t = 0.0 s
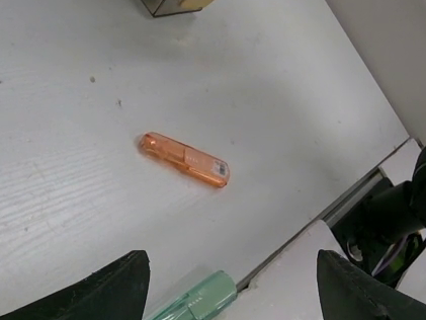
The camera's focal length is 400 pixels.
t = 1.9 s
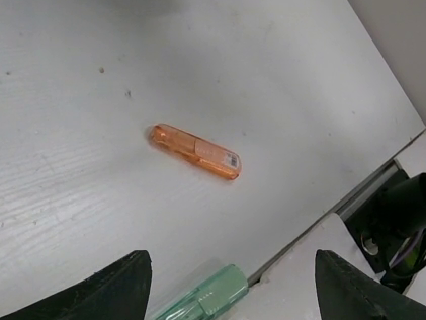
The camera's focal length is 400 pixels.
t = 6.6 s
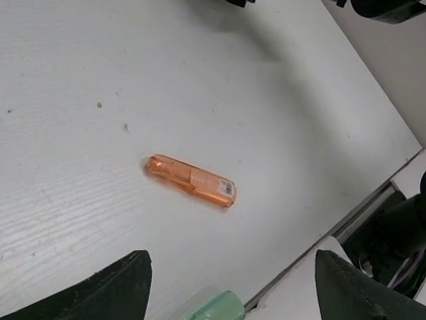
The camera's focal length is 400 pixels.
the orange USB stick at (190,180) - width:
2.3 cm
